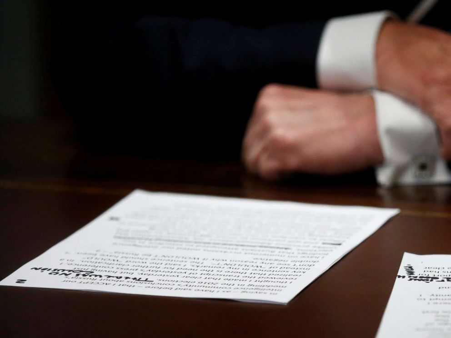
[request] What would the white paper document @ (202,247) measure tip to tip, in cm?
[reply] Best guess, 29.1 cm.
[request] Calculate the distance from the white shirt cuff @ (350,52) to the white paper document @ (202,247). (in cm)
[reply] About 32.3 cm, straight-line.
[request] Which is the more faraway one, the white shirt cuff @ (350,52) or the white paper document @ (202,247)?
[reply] I think the white shirt cuff.
